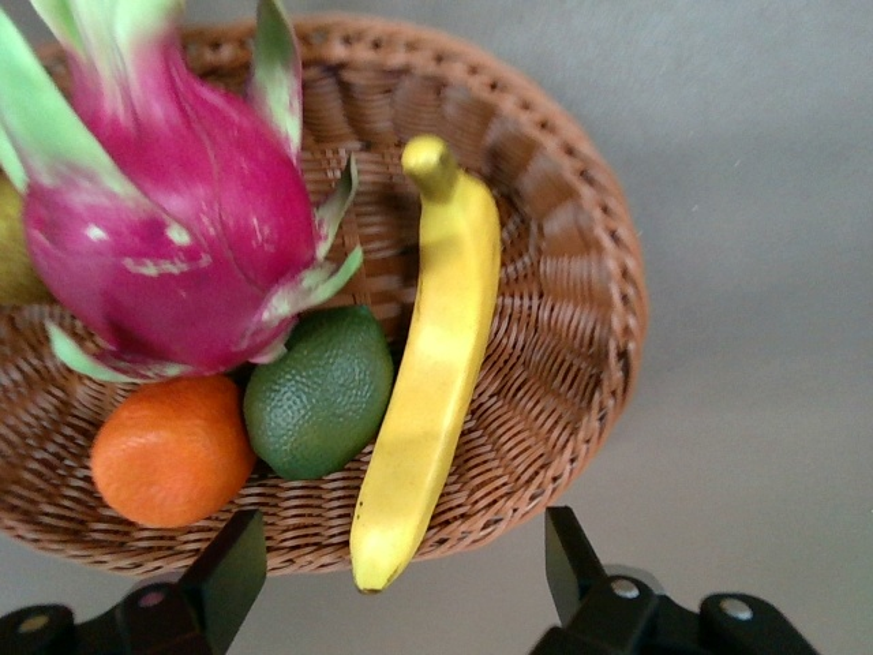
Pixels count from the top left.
Q: If this photo were flipped top-to-bottom, would the banana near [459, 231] appear to the right or left of the green fruit near [314, 403]?
[A] left [B] right
A: B
Q: Would shifting the banana a little to the right in the picture bring it closer to the green fruit near [314, 403] there?
[A] yes [B] no
A: B
Q: In a top-to-bottom list of what's in the photo, would the green fruit near [314, 403] be placed ahead of the banana?
[A] no [B] yes
A: A
